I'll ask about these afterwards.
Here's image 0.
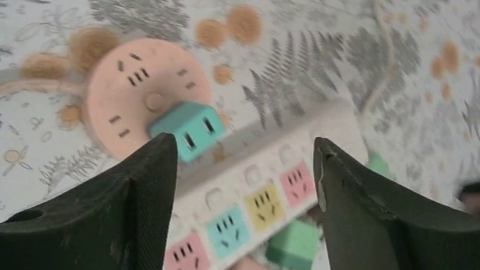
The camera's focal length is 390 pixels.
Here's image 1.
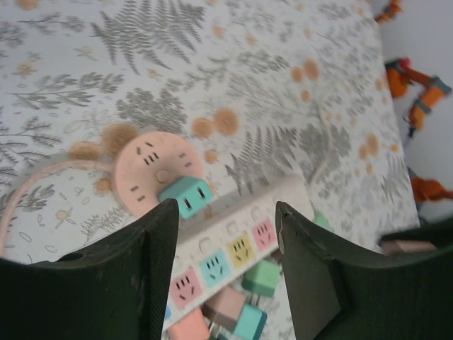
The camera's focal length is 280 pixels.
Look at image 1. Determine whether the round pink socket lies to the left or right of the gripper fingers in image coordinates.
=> left
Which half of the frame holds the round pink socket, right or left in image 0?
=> left
